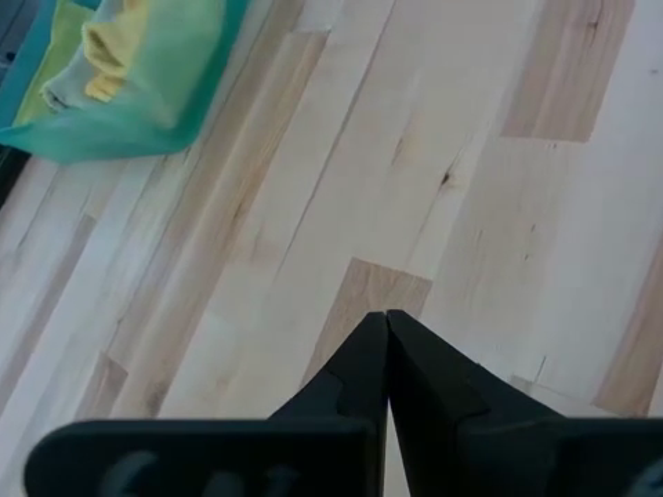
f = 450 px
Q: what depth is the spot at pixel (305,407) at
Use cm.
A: 6.1 centimeters
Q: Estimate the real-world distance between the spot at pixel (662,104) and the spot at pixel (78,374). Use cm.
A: 37.3 centimeters
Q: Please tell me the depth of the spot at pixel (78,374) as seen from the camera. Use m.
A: 0.318 meters
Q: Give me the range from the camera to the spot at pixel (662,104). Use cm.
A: 17.3 centimeters
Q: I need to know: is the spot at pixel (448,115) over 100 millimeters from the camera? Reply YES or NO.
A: YES
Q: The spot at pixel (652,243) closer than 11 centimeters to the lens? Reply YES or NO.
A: NO
